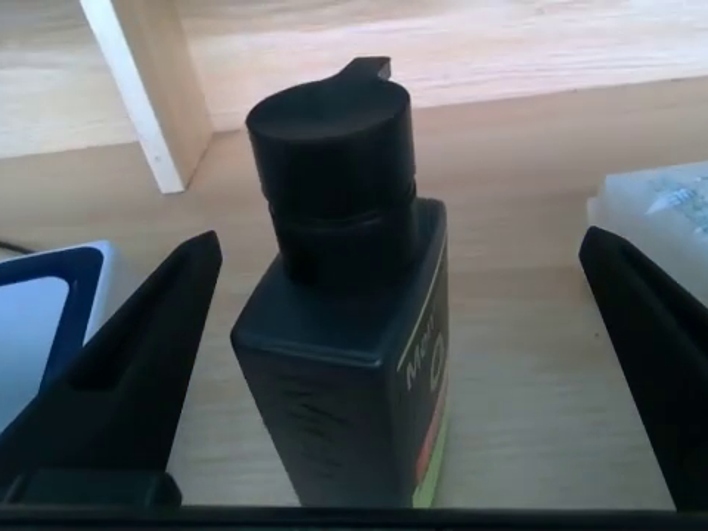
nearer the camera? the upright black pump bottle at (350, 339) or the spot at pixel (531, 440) The upright black pump bottle at (350, 339).
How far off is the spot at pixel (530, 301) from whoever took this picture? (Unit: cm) Around 22.5cm.
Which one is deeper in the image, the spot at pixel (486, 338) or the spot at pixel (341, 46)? The spot at pixel (341, 46).
